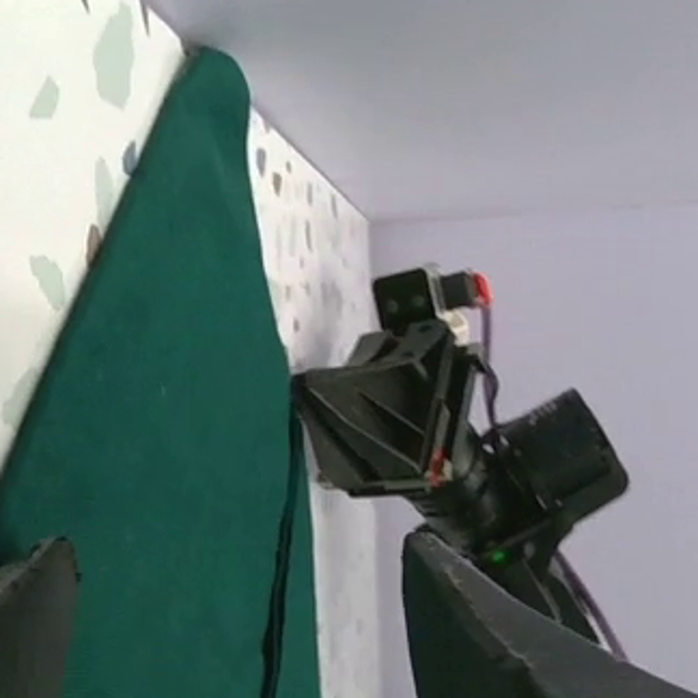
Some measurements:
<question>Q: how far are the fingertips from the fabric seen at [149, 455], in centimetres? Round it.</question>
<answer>About 8 centimetres.</answer>
